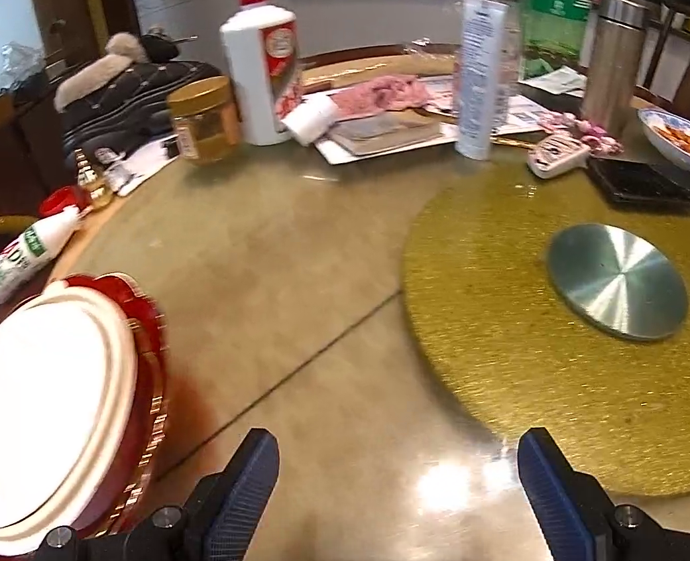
The distance between the lens and the spot at 130,159 is 52.0 centimetres.
Depth-wise, of the spot at 412,168 and the spot at 219,268, the nearer is the spot at 219,268.
In camera coordinates, the spot at 565,530 has a depth of 6.7 centimetres.
Between the spot at 99,191 and the spot at 246,495, the one more in the foreground is the spot at 246,495.
The z-distance from the camera to the spot at 645,253 is 27.1 centimetres.
